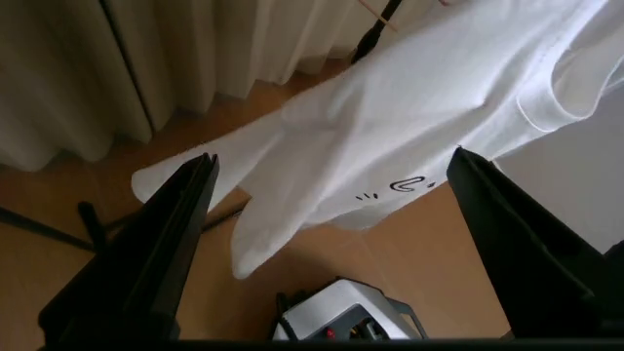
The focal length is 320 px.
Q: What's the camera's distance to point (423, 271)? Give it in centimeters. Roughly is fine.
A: 143 cm
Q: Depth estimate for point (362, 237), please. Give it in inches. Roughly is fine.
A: 55 in
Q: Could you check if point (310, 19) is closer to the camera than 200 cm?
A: Yes
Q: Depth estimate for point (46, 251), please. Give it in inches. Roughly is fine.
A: 43 in
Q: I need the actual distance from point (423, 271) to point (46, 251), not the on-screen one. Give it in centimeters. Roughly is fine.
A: 148 cm
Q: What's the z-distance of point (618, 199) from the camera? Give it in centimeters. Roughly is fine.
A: 123 cm
